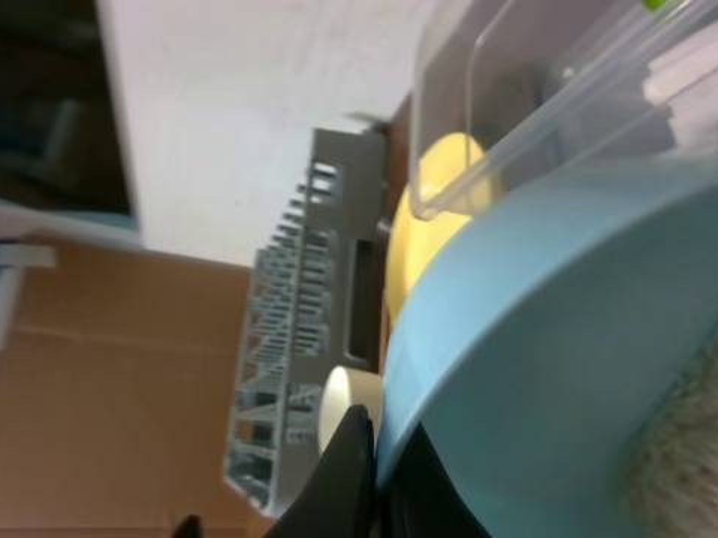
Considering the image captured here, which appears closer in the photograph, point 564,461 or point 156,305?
point 564,461

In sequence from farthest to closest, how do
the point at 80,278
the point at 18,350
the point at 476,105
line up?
the point at 80,278, the point at 18,350, the point at 476,105

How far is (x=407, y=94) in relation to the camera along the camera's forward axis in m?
0.61

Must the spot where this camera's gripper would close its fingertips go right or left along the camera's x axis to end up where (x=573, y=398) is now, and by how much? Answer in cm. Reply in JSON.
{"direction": "right", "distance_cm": 6.2}

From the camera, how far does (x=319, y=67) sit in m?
0.58

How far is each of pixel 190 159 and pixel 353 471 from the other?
2.657 feet

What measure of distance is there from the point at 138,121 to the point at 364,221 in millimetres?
390

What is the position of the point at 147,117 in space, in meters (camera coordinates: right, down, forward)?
(-0.310, -0.223, 0.717)

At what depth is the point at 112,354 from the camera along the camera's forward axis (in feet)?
3.57

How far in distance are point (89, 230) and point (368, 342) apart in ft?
2.87

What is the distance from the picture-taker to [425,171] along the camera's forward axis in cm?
26.3

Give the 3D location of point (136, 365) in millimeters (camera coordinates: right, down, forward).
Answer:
(-496, 216, 1098)

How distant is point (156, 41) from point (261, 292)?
1.856ft

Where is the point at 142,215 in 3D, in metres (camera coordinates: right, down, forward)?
(-0.449, -0.110, 1.021)

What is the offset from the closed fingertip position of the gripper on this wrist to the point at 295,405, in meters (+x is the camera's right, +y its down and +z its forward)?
(-0.071, 0.113, 0.432)

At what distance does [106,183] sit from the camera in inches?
39.14

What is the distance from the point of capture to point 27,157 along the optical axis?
3.099ft

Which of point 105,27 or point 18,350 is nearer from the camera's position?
point 105,27

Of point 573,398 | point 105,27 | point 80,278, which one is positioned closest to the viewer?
point 573,398

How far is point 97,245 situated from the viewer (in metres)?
1.14

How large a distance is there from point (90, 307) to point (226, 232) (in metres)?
0.36

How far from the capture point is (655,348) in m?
0.14

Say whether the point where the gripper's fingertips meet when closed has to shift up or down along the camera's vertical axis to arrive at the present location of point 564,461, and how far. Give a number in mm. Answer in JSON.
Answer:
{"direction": "down", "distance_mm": 26}

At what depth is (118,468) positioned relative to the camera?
1.03 metres

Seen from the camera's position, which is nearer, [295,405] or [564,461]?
[564,461]

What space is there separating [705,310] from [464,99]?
20.3 cm

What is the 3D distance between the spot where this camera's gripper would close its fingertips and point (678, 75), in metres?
0.20
